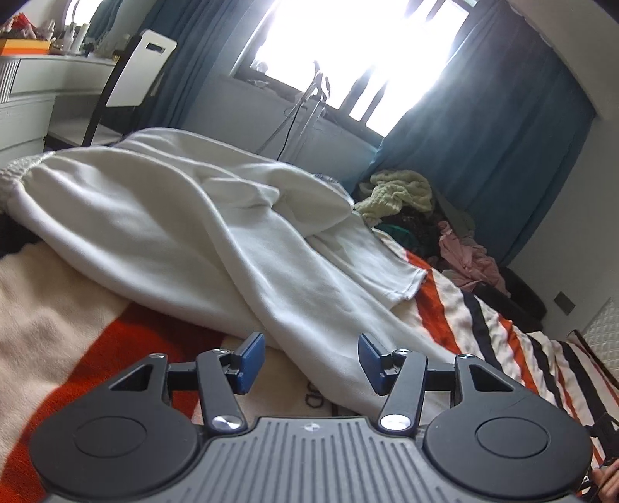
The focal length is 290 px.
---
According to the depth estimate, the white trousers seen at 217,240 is 0.272 meters from the camera.
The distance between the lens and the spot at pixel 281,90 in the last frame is 1.551 meters.
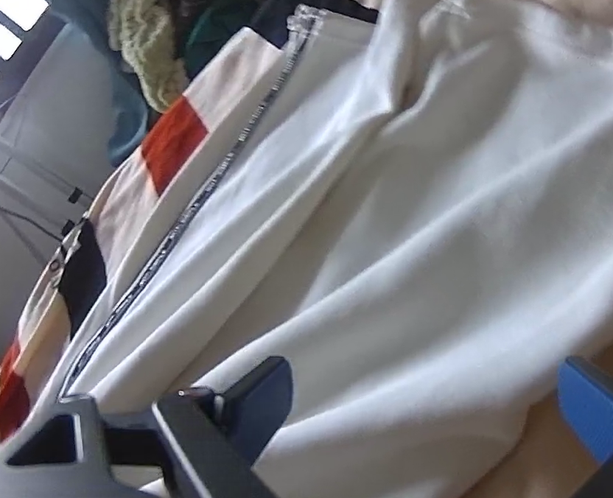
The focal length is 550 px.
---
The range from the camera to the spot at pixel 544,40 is 0.268 meters.
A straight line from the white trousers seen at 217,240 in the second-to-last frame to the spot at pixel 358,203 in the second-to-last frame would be 1.371 meters long.
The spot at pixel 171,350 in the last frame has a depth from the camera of 0.347 meters.
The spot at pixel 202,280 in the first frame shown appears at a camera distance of 0.251 meters.
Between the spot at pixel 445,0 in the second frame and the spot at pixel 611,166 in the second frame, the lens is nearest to the spot at pixel 611,166 in the second frame.
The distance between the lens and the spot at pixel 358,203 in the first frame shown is 1.559 meters.
